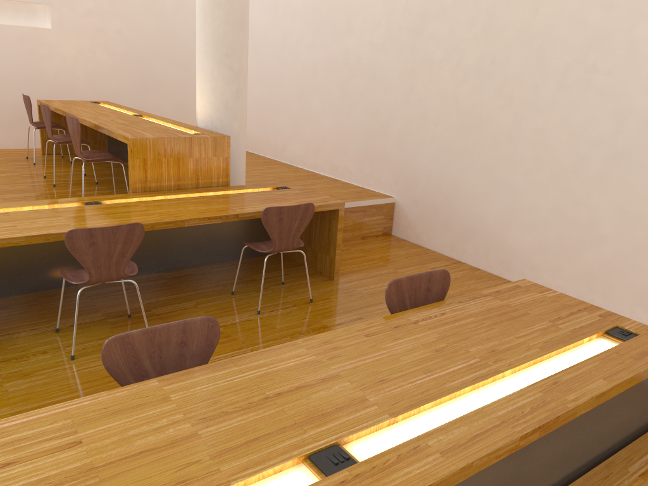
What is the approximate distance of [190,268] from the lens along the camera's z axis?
4268 millimetres

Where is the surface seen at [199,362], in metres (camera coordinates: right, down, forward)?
(-0.42, 0.40, 1.89)

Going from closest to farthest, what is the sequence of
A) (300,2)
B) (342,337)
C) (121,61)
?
(342,337) → (300,2) → (121,61)

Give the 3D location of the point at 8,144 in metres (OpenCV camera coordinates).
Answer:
(-3.71, -1.16, 6.60)

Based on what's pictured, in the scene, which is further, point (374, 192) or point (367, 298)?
point (374, 192)

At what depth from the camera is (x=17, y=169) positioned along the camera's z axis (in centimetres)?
554

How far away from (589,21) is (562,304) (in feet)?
7.47

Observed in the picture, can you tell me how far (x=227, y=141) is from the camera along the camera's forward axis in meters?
4.24

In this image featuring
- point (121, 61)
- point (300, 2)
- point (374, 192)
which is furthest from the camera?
point (121, 61)

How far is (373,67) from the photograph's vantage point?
5457 millimetres

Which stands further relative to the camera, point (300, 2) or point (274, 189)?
point (300, 2)

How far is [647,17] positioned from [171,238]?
3451 mm

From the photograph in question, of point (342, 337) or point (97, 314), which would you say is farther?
point (97, 314)

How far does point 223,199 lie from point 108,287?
3.23 feet

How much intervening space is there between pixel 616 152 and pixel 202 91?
10.3ft

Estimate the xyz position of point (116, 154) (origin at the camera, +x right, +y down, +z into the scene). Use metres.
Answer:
(-2.42, -1.03, 6.53)

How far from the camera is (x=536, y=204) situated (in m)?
4.21

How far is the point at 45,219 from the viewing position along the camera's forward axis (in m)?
3.16

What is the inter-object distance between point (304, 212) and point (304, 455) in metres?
2.29

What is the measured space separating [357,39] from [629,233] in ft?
10.5

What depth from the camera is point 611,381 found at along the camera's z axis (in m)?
1.83

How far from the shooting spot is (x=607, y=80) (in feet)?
12.0

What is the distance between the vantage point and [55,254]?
12.1ft
